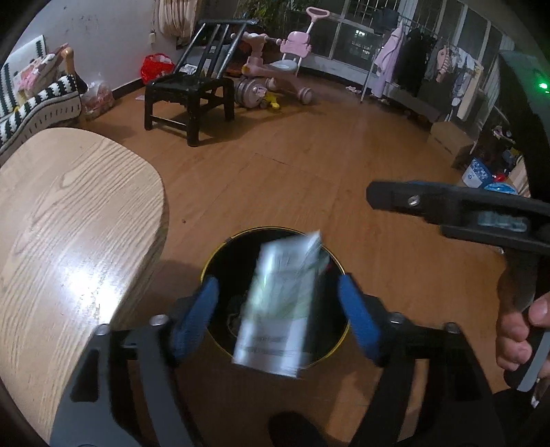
Is the spot at pixel 404,93 or is the spot at pixel 244,71 the farther one from the camera? spot at pixel 404,93
Is the spot at pixel 443,157 or is the spot at pixel 99,274 the farther one from the camera? spot at pixel 443,157
Is the spot at pixel 147,315 or is the spot at pixel 272,319 the farther one from the camera? spot at pixel 147,315
Can you measure the spot at pixel 331,285 to the spot at pixel 244,71 in millimeters? 1292
how far away is the spot at pixel 331,285 from the camera in this shot
Report lengths in millimeters. 377
Give me the direct distance from the spot at pixel 272,319 to the spot at pixel 404,93. Report lengths in millimeters. 3171
